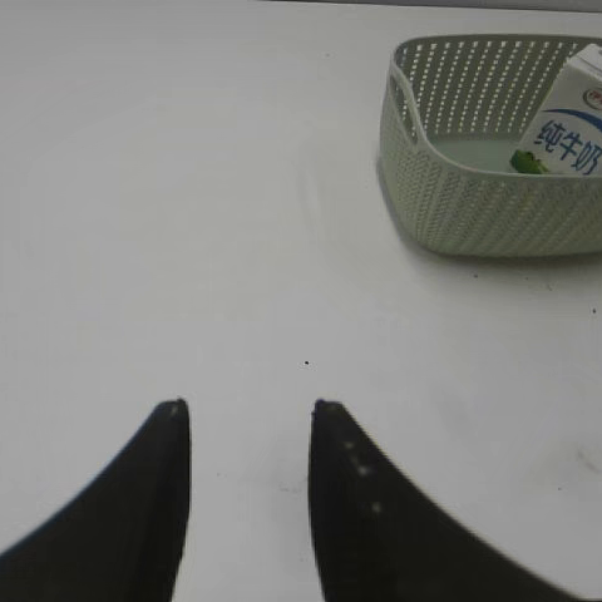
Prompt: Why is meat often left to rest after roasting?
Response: So it keeps its juices

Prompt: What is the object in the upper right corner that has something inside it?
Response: It is a basket with small holes in its sides.

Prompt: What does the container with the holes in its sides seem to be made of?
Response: Plastic

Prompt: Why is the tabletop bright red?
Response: It isn't red; it's whitish grey.

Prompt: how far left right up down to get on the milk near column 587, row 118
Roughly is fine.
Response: 218 millimetres right; 30 millimetres up

